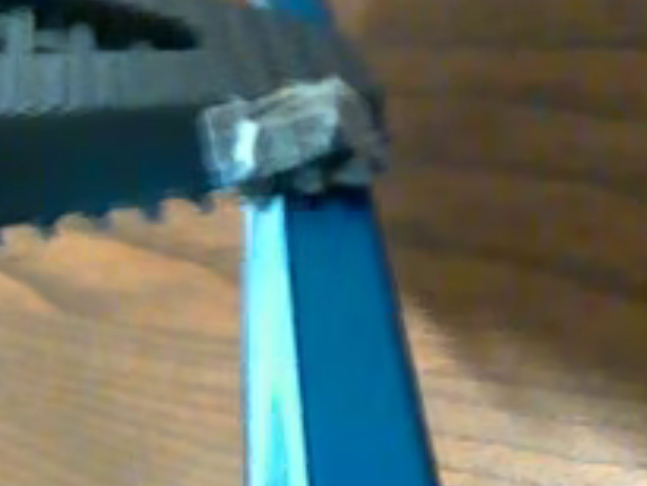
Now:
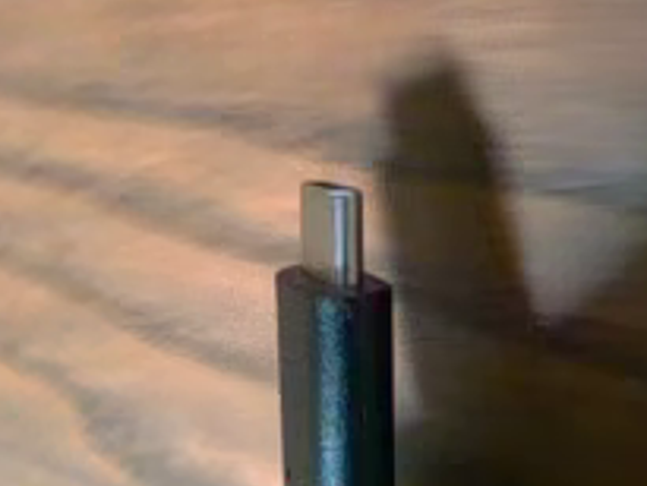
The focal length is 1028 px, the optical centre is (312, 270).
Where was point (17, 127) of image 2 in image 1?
out of view
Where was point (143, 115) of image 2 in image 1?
out of view
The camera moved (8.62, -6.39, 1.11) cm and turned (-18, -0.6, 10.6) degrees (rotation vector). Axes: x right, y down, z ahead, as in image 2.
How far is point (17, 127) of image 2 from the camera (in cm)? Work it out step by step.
Same point in image 1: out of view, so can't triangulate
Estimated depth ≈ 11.3 cm
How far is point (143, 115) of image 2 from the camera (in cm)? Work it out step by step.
Same point in image 1: out of view, so can't triangulate
Estimated depth ≈ 9.7 cm
